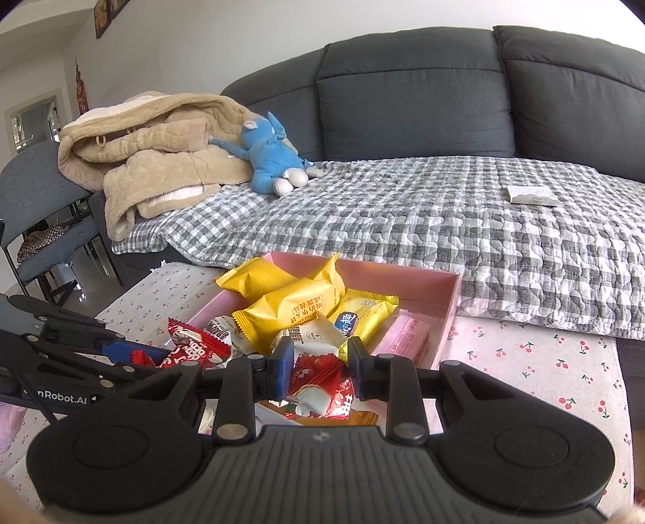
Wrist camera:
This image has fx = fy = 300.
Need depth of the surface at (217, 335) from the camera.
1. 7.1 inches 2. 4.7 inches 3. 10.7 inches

3.

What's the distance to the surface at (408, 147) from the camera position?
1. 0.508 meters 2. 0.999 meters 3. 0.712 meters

3.

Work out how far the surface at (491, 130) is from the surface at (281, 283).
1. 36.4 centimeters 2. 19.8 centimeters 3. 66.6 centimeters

3.

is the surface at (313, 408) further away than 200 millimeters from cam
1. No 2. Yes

1.

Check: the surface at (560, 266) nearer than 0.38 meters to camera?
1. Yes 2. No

1.

